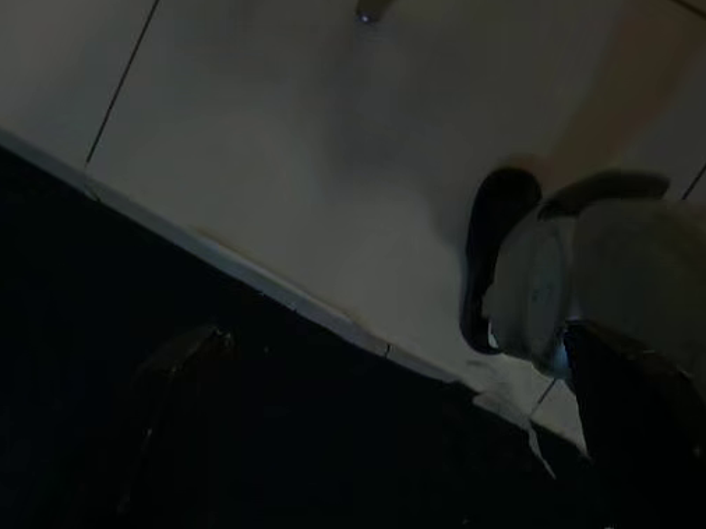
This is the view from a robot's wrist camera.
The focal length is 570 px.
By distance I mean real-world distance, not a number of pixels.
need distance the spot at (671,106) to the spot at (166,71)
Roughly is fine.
51 cm
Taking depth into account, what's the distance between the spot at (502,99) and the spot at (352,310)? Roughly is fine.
26 cm
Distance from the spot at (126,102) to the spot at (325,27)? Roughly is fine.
22 cm
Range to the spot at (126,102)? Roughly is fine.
60 cm
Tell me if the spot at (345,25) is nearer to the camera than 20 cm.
No
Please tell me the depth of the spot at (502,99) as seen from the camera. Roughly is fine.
56 cm
